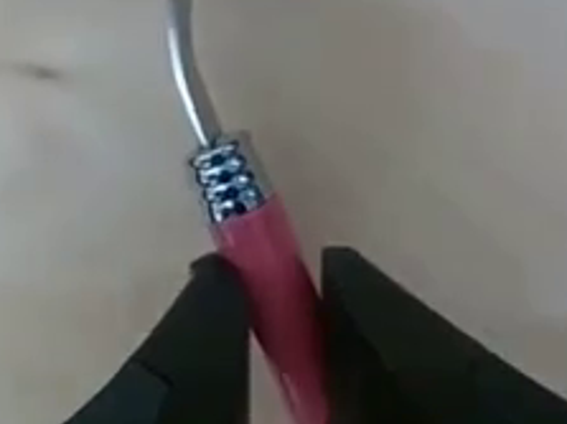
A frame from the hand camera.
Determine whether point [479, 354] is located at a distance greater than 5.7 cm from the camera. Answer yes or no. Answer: yes
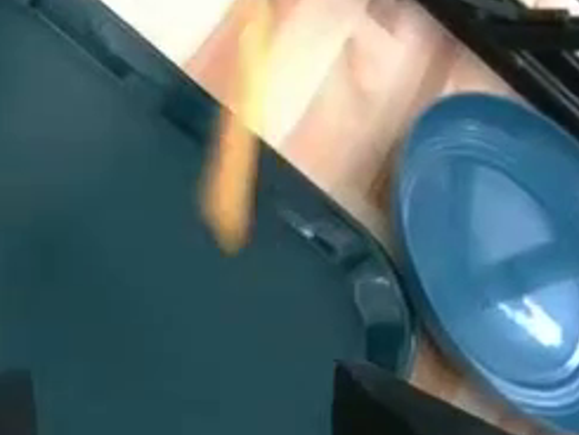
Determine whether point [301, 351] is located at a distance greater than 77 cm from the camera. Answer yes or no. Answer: no
